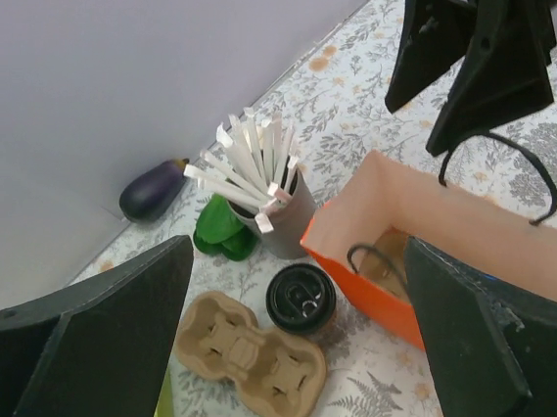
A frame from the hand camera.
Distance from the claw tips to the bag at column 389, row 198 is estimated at 326 millimeters.
